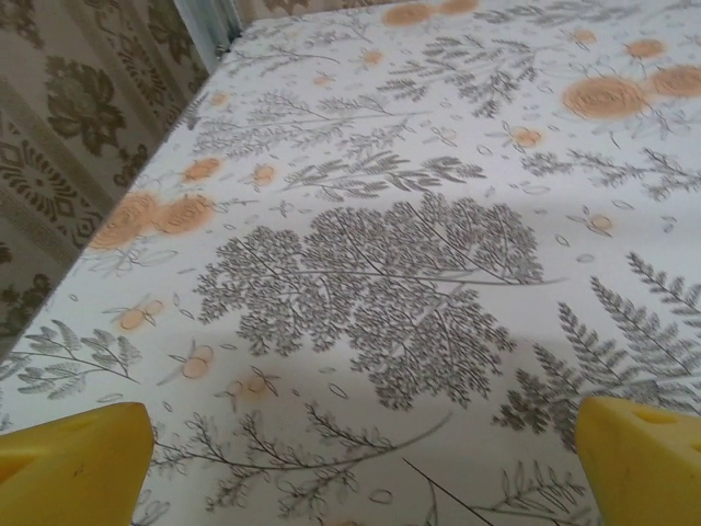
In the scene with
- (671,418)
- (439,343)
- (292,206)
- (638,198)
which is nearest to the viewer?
(671,418)

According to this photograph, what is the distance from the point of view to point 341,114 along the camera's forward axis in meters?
0.27

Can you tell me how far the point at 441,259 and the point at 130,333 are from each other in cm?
14.5

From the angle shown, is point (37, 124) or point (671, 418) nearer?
point (671, 418)

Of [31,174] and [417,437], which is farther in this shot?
[31,174]

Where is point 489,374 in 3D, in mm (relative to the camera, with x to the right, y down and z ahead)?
(48, 39, 152)

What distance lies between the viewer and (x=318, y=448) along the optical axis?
5.80 inches

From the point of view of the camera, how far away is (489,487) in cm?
13.0

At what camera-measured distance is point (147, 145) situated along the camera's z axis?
37.4cm

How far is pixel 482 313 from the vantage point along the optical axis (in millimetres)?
166

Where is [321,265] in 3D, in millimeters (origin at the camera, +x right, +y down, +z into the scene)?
(-15, 1, 198)

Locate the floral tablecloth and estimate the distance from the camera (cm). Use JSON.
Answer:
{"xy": [372, 274], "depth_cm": 18.9}

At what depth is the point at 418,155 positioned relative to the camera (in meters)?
0.23

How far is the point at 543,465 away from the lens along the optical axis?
0.429 feet

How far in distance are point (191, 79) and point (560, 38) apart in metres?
0.34

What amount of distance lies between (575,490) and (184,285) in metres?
0.18

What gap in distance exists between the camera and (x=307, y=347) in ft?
0.57

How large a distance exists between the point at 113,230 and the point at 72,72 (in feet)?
0.49
